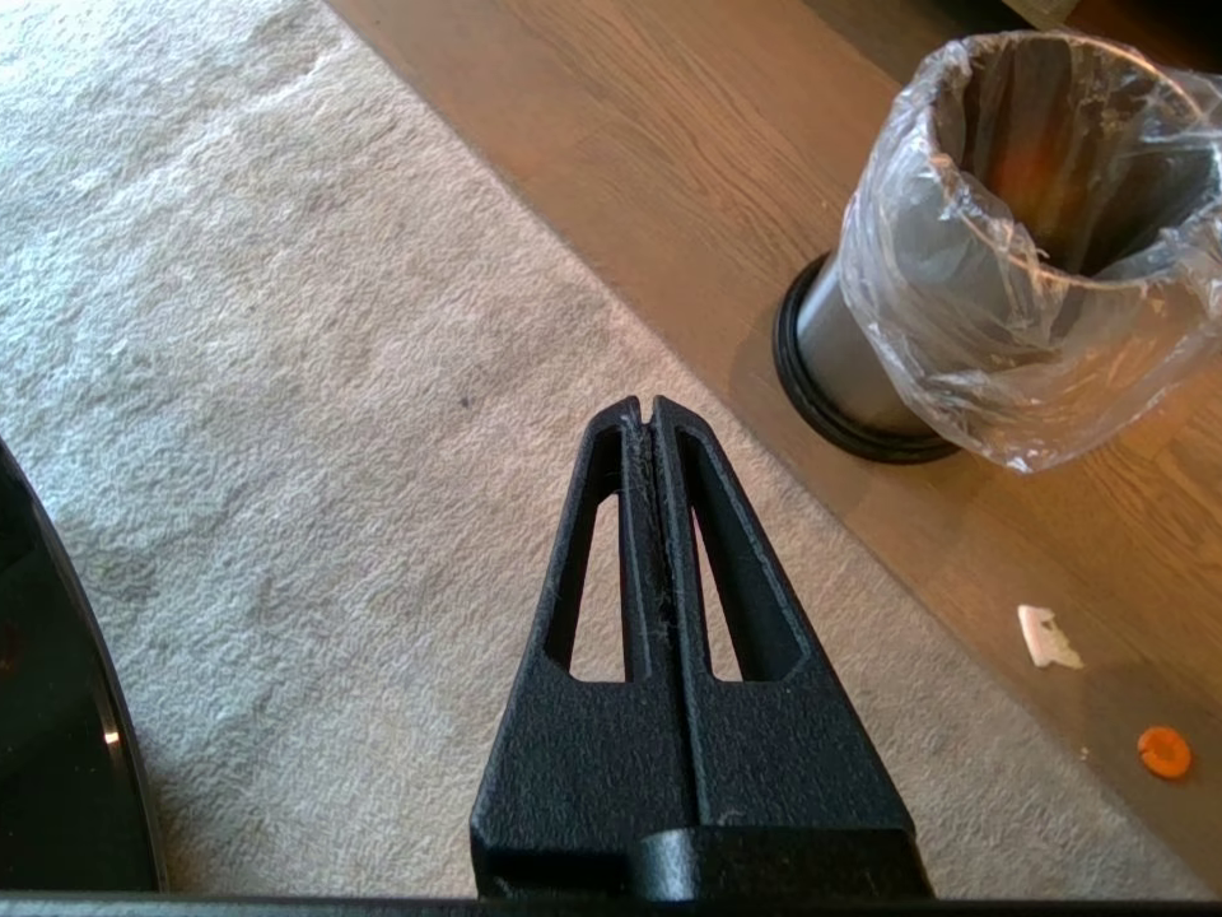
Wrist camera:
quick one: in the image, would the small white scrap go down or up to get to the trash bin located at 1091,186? up
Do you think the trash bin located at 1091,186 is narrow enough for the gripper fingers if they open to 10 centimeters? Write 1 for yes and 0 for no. 0
